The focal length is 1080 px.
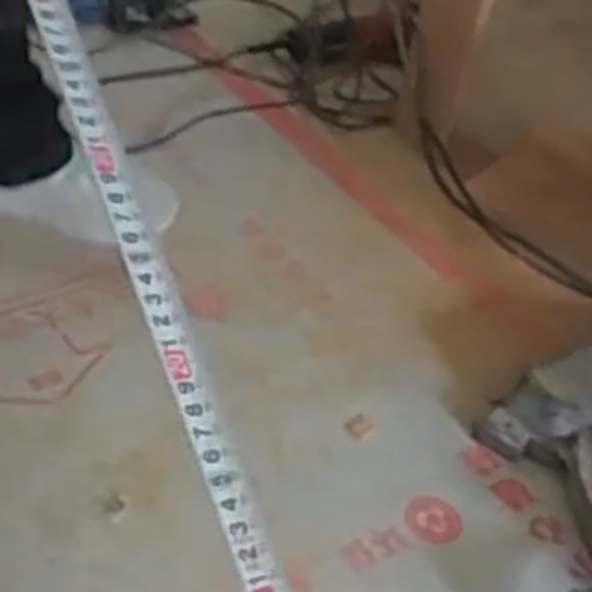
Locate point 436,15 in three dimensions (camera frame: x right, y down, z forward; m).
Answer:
(0.174, -0.353, 1.396)

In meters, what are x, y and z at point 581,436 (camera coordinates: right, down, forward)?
(0.266, 0.132, 1.050)

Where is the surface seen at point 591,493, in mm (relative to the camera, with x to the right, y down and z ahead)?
(259, 176, 990)

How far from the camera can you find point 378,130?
1.46 metres

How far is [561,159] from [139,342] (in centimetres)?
63.3

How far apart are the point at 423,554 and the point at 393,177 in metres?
0.59

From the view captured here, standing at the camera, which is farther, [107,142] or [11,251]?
[11,251]

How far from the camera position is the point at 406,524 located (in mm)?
1003

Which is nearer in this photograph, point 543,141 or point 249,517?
point 249,517

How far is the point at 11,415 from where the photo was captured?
1.05m

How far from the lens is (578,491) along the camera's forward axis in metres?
1.01

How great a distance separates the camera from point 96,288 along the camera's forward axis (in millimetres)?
1216

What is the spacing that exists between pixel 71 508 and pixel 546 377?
1.550 feet

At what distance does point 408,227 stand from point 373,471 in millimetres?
431

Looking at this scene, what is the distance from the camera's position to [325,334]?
1188mm

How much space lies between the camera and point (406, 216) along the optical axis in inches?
54.97

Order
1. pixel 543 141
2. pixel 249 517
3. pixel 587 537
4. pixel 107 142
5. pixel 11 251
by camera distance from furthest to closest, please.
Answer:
pixel 543 141 → pixel 11 251 → pixel 587 537 → pixel 107 142 → pixel 249 517

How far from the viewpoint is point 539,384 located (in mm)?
1066

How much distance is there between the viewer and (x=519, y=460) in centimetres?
107.3

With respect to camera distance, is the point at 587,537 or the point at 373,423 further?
the point at 373,423

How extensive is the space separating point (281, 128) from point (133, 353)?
459mm

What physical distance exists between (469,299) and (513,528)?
0.35 m

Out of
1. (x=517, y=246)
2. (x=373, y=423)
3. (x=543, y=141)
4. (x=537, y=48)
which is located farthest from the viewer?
(x=537, y=48)
